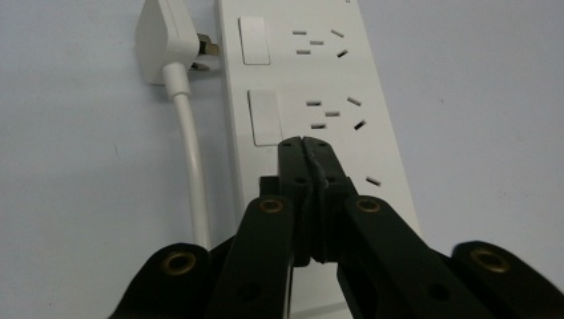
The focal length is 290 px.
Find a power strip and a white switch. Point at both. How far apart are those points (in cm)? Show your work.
Power strip: pixel (303, 89), depth ≈ 15.0 cm
White switch: pixel (252, 23), depth ≈ 15.5 cm
Difference across the image ≈ 4.7 cm
Depth difference = 15.5 - 15.0 = 0.5 cm
Distance = sqrt(difference across the image^2 + depth difference^2) = sqrt(4.7^2 + 0.5^2) = 4.7 cm
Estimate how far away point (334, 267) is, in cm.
12.5
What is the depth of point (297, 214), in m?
0.080
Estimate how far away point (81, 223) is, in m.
0.130
